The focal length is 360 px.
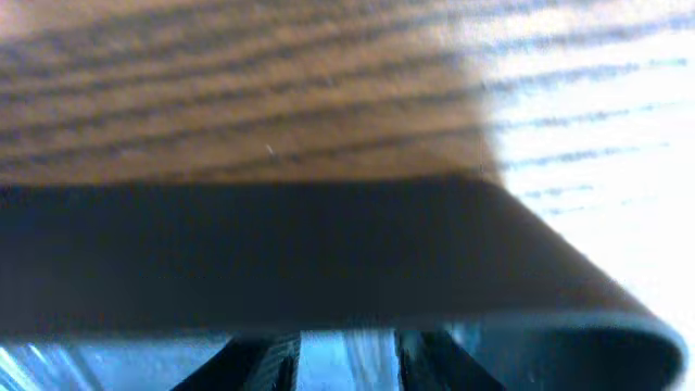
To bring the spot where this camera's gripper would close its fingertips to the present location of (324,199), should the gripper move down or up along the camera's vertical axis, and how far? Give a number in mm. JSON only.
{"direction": "up", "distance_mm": 30}

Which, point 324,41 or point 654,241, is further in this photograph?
point 654,241

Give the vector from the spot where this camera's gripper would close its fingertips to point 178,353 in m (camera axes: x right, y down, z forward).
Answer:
(-0.051, 0.017, 0.008)

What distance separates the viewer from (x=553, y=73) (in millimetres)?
71

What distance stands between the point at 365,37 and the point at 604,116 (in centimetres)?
5.6

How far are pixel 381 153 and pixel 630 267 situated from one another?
89mm

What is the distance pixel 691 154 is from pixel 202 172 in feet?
0.38

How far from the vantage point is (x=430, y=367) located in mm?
64

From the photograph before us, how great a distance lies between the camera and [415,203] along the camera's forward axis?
0.267 feet

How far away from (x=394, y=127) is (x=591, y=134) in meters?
0.04

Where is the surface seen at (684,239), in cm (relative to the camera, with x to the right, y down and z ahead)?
(9.7, 1.2, 10.1)

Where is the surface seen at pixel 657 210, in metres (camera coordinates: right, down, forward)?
(0.083, 0.003, 0.094)

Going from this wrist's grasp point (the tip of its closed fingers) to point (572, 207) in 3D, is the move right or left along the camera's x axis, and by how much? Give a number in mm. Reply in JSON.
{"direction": "right", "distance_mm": 59}

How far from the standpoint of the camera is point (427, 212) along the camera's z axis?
0.260 feet

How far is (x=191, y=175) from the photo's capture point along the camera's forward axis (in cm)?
8.0

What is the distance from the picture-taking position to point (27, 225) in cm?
7.6

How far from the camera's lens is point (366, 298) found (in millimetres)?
60

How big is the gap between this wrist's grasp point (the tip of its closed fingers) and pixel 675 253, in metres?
0.10

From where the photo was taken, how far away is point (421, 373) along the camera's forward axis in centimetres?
6.6

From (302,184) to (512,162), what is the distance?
0.05 meters

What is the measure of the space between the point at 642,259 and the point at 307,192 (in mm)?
102

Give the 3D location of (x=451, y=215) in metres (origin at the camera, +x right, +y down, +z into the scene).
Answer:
(0.023, 0.004, 0.078)

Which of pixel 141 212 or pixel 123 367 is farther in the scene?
pixel 123 367

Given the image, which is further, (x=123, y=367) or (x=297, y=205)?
(x=123, y=367)

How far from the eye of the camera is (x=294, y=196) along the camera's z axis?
8.1 cm
